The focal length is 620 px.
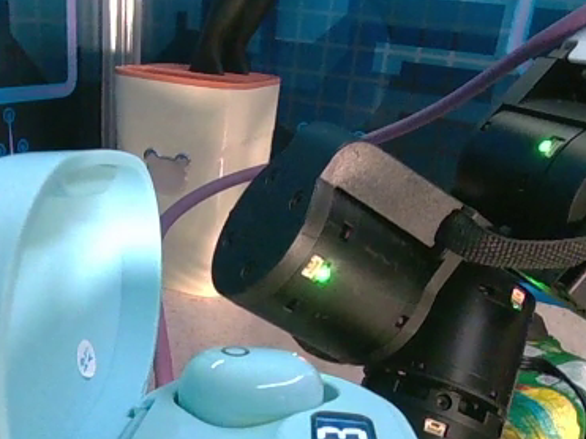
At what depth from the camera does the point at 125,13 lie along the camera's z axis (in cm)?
83.2

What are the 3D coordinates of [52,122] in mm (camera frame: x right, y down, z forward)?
(-307, -124, 780)

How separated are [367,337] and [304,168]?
0.059 metres

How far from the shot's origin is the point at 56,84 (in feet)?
2.531

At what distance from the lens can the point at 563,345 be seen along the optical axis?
1.901ft

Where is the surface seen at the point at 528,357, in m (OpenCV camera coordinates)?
(0.173, 0.103, 0.457)

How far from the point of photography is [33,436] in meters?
0.062

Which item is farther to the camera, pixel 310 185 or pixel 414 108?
pixel 414 108

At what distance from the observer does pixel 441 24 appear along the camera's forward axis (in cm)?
72.0

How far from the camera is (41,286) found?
0.068 m

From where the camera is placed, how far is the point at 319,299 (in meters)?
0.193

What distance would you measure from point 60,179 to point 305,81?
74.6cm

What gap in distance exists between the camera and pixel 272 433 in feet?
0.246

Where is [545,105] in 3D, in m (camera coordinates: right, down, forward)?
(0.096, -0.043, 0.244)

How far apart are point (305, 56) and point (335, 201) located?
2.042ft

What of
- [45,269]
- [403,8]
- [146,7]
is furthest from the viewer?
[146,7]

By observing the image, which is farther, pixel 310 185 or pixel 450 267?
pixel 450 267

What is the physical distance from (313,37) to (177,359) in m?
0.460

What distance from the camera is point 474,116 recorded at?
2.401 ft

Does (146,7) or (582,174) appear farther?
(146,7)

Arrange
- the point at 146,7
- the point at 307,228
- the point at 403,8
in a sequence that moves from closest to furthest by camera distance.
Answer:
the point at 307,228 < the point at 403,8 < the point at 146,7

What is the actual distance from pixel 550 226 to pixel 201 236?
0.397 m

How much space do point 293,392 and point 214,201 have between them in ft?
1.595
